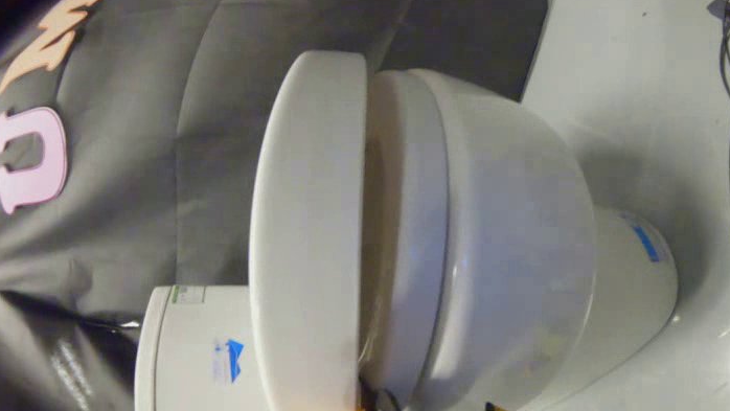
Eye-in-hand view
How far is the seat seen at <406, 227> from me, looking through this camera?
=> 118 millimetres.
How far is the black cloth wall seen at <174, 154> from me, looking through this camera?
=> 551 millimetres.
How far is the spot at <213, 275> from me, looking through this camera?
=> 666 millimetres.
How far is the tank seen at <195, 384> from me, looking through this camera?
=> 327 millimetres.
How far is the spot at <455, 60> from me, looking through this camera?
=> 558 millimetres.
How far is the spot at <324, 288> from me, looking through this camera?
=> 105 millimetres.
